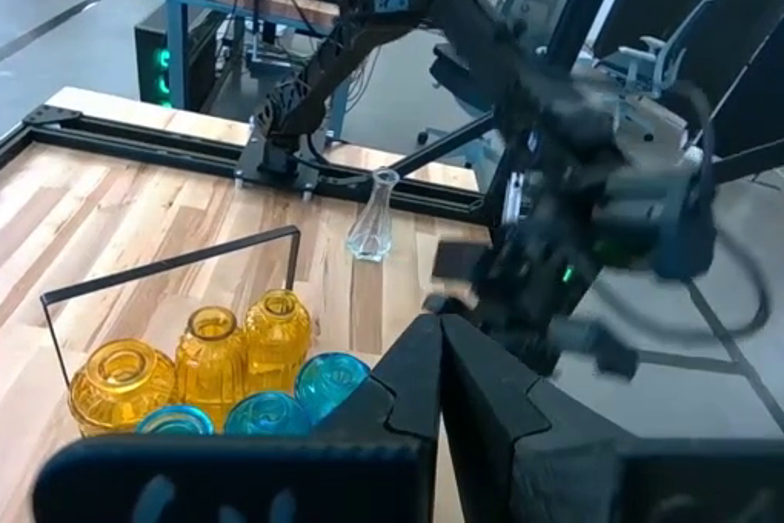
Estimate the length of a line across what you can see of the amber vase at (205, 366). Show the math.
Physical size ≈ 5.1 cm
Opposite edges: (177, 366), (245, 366)
Size in the image = 245 - 177 = 68 px
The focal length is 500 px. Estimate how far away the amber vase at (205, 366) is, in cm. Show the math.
Distance from the camera = focal length · physical size / size in the image = 500 · 5.1 / 68 = 37.5 cm
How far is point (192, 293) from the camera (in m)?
0.600
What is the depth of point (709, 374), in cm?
208.4
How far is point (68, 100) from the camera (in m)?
0.837
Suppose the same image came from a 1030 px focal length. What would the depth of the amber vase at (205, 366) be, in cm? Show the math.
Distance from the camera = focal length · physical size / size in the image = 1030 · 5.1 / 68 = 77.2 cm
